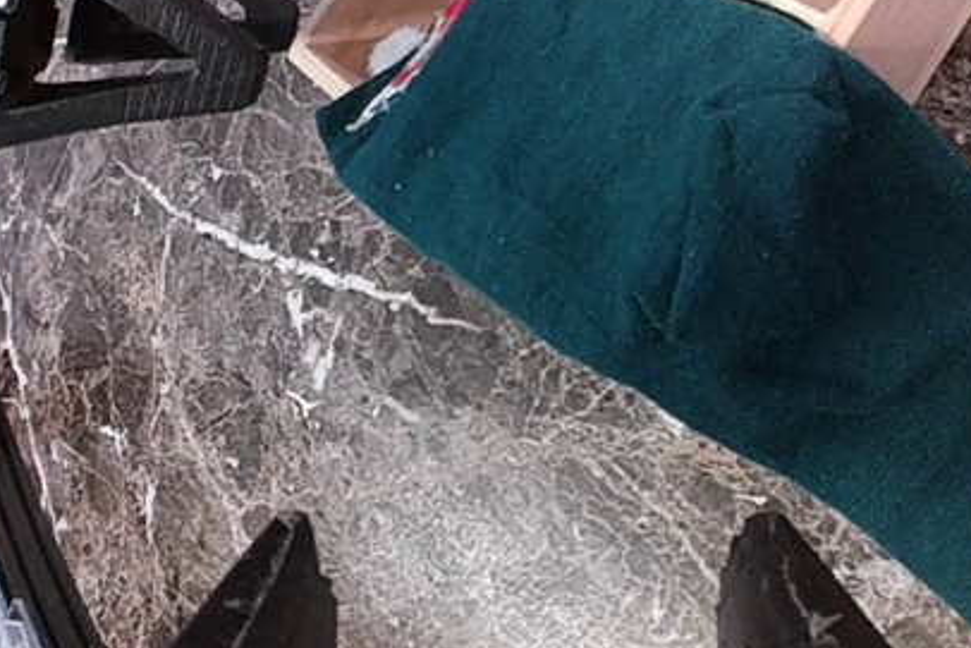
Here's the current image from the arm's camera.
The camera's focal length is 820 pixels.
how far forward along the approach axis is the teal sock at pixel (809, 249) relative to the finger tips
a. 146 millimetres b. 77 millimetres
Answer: b. 77 millimetres
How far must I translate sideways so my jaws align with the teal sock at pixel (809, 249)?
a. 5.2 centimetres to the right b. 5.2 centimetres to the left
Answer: a. 5.2 centimetres to the right
